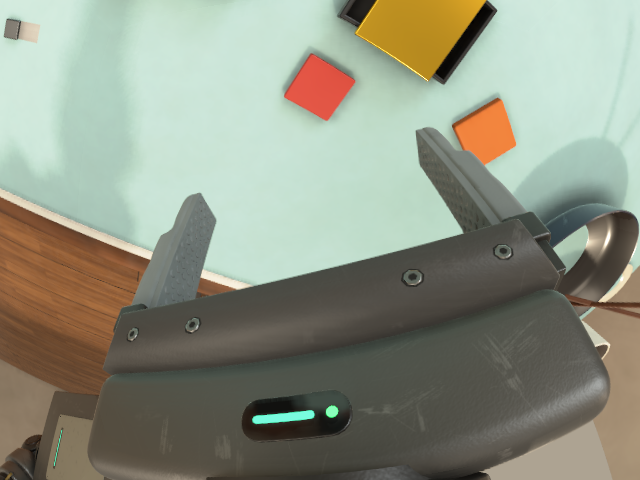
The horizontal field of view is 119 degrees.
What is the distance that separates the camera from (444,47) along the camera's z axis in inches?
9.69

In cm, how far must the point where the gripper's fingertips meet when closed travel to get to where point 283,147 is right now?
21.2

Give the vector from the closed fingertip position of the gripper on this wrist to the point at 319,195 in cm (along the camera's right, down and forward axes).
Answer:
(0.5, -2.5, 24.2)

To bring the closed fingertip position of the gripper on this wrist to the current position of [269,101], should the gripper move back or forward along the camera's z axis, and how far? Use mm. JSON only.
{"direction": "forward", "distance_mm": 157}

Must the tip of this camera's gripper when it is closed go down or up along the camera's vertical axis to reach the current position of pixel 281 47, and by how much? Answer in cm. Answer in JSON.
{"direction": "up", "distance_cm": 16.2}

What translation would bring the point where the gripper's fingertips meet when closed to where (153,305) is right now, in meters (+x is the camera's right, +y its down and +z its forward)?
(-0.052, 0.054, -0.054)

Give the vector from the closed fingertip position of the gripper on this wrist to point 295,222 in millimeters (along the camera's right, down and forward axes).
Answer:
(-27, 8, 268)

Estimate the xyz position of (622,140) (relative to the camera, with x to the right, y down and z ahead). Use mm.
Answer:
(529, -174, 335)

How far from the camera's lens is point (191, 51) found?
25.9 centimetres

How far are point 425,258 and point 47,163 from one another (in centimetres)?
49.3

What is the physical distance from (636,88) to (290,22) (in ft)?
1.805

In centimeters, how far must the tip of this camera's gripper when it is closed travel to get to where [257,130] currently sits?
21.0

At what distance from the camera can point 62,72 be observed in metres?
0.239

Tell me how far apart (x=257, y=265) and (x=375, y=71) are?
12.57 inches

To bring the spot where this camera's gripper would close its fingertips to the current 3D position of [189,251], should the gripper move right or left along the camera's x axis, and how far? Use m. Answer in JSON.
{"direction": "left", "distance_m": 0.051}

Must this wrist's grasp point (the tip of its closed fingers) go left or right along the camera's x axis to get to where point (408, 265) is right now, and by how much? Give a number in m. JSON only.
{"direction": "right", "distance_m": 0.024}

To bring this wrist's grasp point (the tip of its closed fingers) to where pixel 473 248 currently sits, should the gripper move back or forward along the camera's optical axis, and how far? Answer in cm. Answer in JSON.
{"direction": "back", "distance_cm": 8.9}

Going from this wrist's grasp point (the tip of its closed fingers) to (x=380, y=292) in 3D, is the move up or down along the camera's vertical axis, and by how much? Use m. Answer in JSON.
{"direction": "down", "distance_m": 0.042}

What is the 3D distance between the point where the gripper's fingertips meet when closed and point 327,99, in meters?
0.190

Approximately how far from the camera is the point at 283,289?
0.067 m
